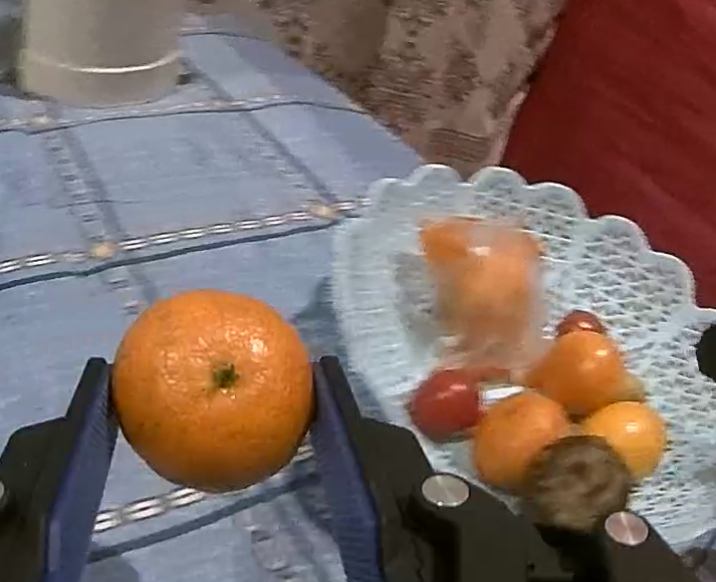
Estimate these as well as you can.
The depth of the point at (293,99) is 17.7 in.
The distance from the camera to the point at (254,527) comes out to 7.9 in.
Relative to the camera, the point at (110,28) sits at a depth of 13.8 in.
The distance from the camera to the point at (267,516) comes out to 8.1 in.
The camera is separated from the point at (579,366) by 10.3 in.
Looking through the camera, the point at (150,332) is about 4.2 in away.
